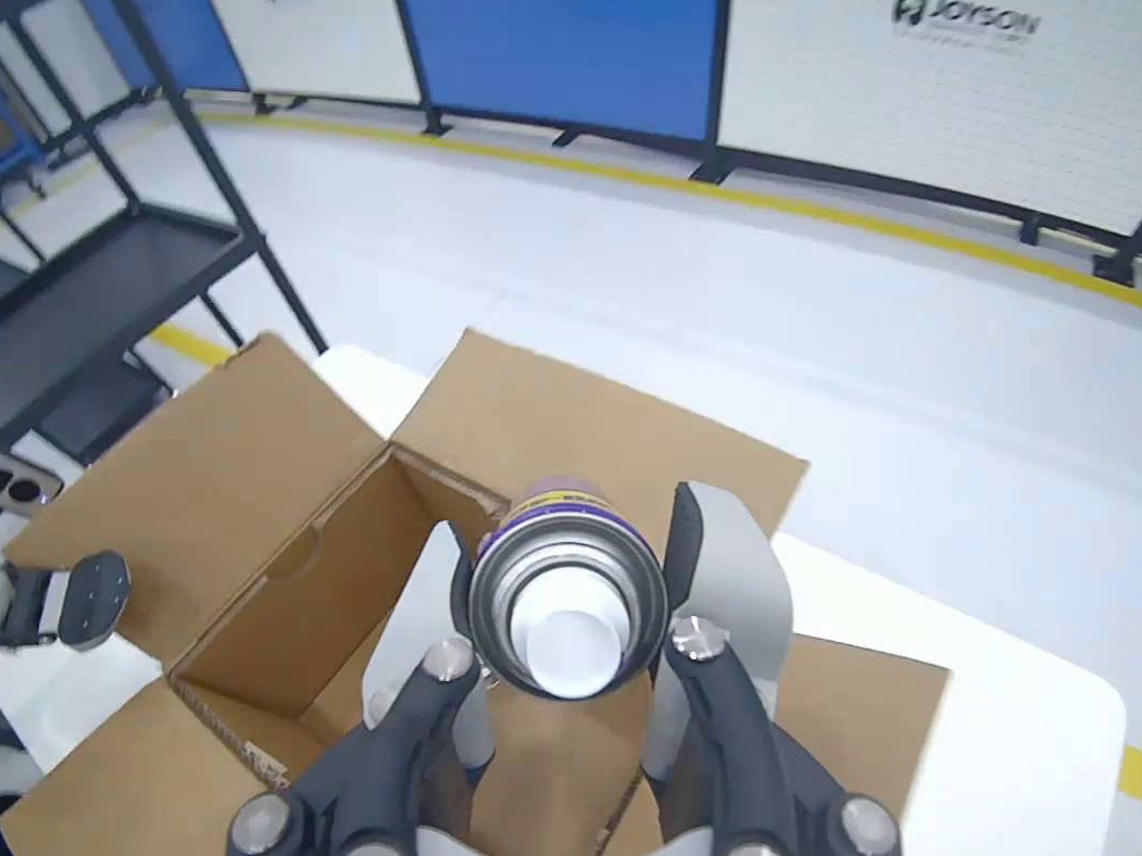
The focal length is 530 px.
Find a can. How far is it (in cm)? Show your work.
Location: (567, 592)
Endpoints: (492, 532), (643, 668)
Apparent size = √((643 − 492)² + (668 − 532)²) = 203 px
Physical size ≈ 3.8 cm
Distance = focal length × physical size ÷ apparent size = 530 × 3.8 ÷ 203 = 9.9 cm
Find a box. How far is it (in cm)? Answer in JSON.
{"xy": [268, 528], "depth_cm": 37.2}
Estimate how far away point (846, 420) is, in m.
1.395
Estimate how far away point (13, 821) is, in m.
0.285
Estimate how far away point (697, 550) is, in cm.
10.4
